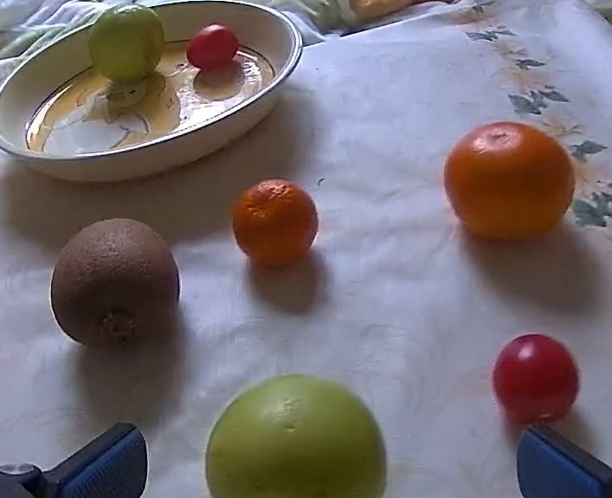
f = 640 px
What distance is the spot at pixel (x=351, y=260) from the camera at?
I'd say 11.0 inches.
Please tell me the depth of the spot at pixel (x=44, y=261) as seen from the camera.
Roughly 11.8 inches from the viewpoint.
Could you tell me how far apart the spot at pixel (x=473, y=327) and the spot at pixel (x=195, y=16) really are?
They're about 12.2 inches apart.
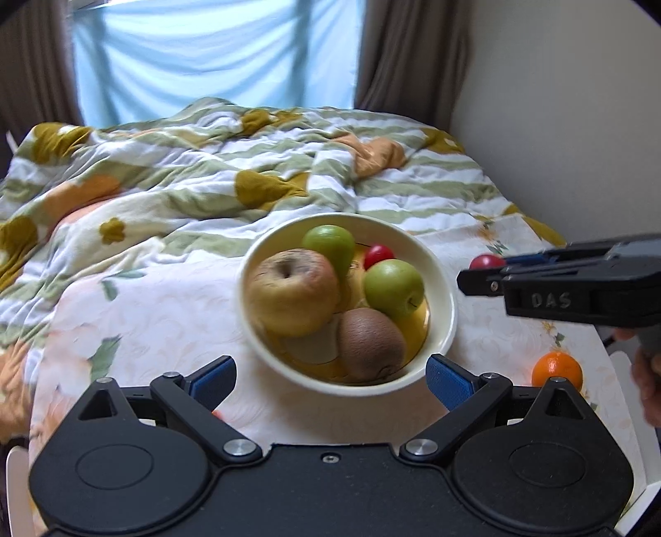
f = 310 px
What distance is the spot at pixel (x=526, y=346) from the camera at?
I'd say 11.0 inches.
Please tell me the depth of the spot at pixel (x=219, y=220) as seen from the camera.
Roughly 24.4 inches from the viewpoint.
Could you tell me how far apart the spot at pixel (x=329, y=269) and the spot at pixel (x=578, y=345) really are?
They're about 12.4 inches apart.
